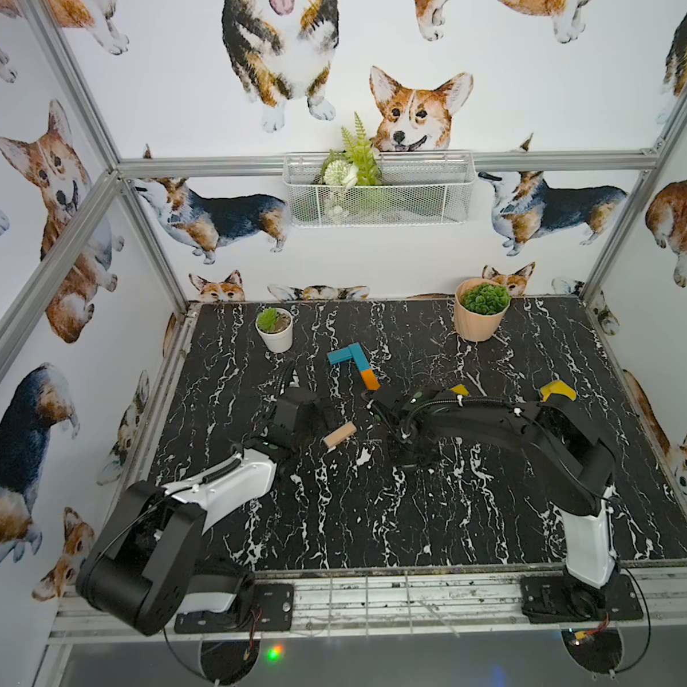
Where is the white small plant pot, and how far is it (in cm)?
(275, 326), 106.9 cm
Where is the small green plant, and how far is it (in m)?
(267, 322), 1.060 m
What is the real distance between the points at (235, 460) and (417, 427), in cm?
28.2
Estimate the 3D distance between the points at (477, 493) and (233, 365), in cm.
66.4
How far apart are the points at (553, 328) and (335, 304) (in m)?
0.615
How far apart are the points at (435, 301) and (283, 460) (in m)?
0.738
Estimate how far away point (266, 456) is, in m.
0.637
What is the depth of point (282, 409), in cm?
69.6
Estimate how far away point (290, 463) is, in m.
0.669
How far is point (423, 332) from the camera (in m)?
1.176
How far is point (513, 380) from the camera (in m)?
1.069
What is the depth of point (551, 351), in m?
1.128
